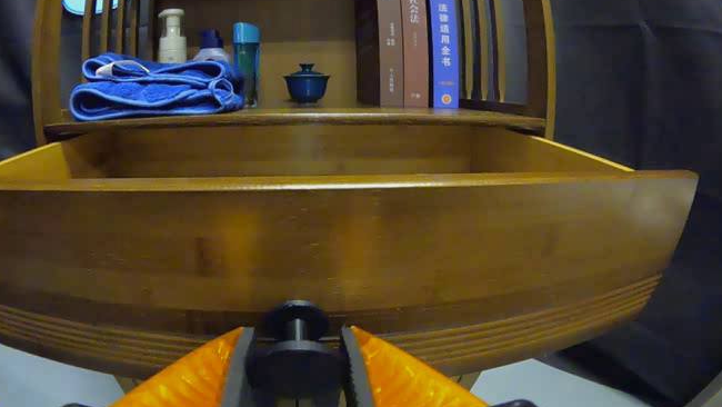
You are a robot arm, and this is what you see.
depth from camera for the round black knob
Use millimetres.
About 137 mm.
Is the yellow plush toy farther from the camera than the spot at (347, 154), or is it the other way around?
Not visible.
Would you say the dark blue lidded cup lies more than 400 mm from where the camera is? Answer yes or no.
Yes.
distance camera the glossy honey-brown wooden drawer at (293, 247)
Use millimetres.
About 135 mm.
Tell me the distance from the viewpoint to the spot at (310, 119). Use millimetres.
About 305 mm.
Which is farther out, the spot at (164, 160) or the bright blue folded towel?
The spot at (164, 160).
